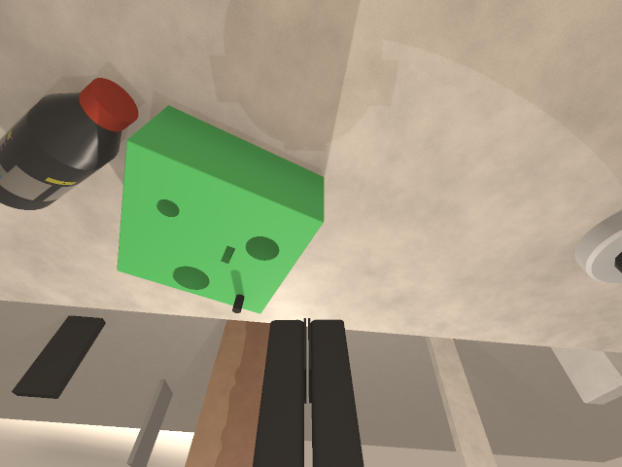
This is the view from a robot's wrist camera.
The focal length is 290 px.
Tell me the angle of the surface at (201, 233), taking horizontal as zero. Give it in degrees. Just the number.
0
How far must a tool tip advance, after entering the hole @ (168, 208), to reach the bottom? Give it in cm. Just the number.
1.4
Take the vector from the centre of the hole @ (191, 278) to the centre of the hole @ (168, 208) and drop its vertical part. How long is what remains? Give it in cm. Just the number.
7.5
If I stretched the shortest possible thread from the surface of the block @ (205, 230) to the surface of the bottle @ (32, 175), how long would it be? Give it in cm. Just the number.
1.1
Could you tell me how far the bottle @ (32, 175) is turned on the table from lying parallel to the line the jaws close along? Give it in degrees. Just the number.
31
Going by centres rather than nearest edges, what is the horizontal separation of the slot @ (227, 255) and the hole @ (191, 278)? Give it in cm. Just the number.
4.8
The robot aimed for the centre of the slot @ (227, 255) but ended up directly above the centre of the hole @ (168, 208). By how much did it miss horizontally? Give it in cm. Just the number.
5.6
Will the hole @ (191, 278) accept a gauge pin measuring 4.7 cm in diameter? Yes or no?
No
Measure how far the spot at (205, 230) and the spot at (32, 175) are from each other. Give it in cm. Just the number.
12.2
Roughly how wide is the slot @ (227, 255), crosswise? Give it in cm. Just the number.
0.7
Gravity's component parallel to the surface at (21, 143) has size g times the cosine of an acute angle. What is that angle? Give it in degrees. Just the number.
60
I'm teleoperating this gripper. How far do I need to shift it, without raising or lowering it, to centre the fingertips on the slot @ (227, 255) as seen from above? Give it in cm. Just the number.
8.4
